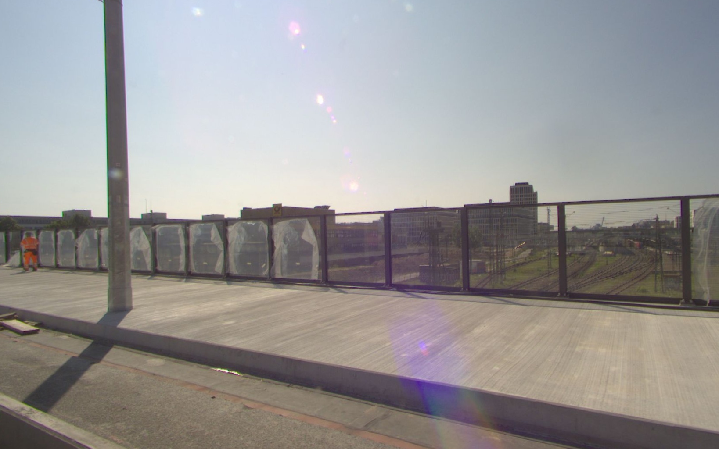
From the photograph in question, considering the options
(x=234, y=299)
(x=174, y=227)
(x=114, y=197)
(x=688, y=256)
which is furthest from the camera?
(x=174, y=227)

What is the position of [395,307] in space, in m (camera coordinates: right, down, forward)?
(0.67, 1.48, 7.93)

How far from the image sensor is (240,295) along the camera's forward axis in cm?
1008

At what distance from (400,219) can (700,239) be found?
5806 millimetres

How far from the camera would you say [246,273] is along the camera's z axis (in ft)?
44.0

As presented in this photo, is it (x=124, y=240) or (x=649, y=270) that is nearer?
(x=649, y=270)

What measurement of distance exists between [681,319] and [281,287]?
8468 millimetres

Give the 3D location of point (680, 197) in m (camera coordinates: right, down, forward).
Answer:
(5.54, -0.45, 7.18)

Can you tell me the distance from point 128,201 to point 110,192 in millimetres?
342

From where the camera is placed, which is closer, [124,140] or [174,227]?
[124,140]

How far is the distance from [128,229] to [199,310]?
7.36 ft

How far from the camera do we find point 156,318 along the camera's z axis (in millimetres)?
7661

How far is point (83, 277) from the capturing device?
1518 centimetres

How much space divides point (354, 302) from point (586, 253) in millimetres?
4562

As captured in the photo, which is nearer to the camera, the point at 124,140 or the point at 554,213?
the point at 554,213

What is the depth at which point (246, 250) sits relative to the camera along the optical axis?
13.5 meters

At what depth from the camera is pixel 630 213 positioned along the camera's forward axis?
764cm

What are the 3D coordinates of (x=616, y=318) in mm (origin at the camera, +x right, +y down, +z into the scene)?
(3877, 1366, 6255)

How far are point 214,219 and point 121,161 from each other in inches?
221

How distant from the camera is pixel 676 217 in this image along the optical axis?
7.22m

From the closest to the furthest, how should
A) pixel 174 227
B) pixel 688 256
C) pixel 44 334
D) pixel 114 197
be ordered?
1. pixel 688 256
2. pixel 44 334
3. pixel 114 197
4. pixel 174 227

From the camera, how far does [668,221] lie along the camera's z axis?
730 centimetres

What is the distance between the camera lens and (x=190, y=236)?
1506 cm
